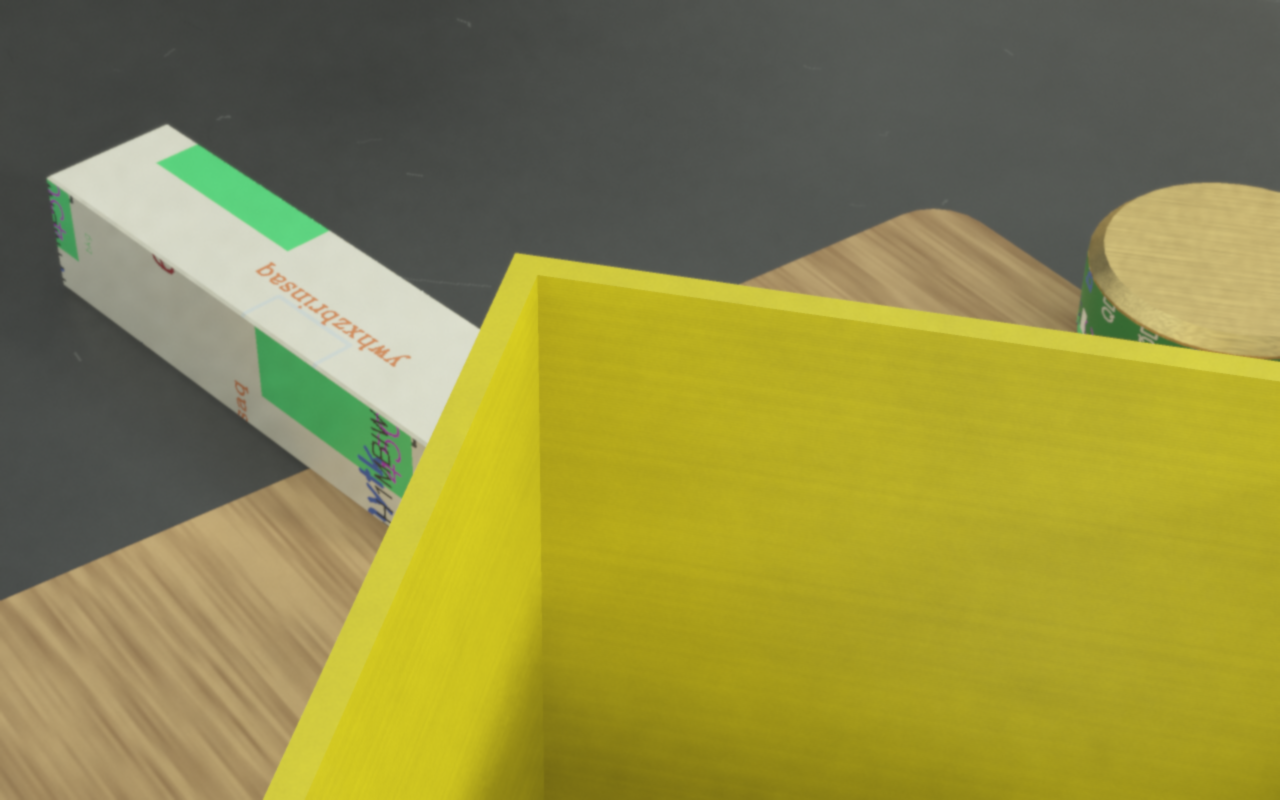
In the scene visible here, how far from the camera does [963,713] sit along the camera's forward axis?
1.618ft

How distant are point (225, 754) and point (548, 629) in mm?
118

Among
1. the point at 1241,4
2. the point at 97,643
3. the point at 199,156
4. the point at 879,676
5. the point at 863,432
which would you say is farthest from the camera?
the point at 1241,4

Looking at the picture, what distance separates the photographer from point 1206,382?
0.430m

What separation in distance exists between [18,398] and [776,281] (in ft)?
0.751

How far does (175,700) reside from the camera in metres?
0.596

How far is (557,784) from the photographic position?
0.534 metres

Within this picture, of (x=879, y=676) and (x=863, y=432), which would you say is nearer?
(x=863, y=432)

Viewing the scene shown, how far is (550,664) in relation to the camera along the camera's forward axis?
511 mm

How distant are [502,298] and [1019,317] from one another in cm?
31.8

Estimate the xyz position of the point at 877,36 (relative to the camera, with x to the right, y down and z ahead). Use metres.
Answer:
(0.085, -0.130, 0.860)

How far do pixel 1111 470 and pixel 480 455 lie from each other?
11.8 centimetres

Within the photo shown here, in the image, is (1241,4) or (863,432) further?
(1241,4)

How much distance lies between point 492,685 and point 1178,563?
133mm

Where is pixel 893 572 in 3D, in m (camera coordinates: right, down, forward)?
(0.050, 0.034, 0.474)

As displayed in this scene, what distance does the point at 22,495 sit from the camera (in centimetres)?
65.6

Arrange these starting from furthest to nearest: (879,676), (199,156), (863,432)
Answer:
(199,156) > (879,676) > (863,432)

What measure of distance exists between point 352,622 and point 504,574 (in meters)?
0.087

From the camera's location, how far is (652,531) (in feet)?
1.580

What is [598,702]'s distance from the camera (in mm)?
515

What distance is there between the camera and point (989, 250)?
2.479 ft

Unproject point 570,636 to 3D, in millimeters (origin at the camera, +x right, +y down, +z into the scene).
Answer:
(-15, 50, 505)
